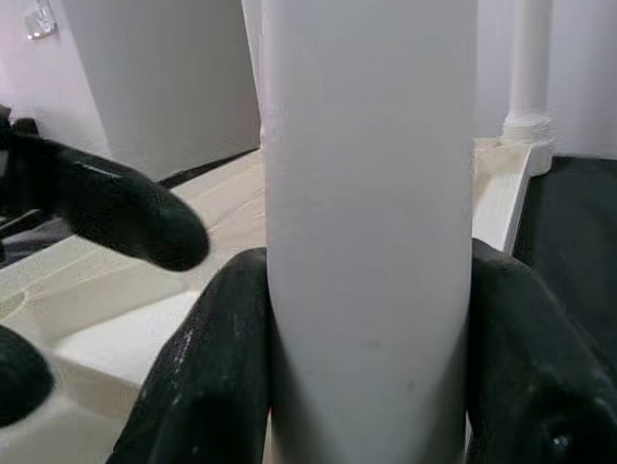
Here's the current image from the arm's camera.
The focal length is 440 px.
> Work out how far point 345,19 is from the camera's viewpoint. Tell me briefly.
Approximately 2.4 in.
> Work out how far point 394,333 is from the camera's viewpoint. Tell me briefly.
Approximately 2.5 in.
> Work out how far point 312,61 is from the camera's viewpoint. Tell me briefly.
Approximately 2.4 in.
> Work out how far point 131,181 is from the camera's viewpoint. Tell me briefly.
Approximately 6.1 in.
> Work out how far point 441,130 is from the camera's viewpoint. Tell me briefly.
Approximately 2.5 in.
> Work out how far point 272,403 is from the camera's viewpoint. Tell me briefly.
Approximately 2.9 in.
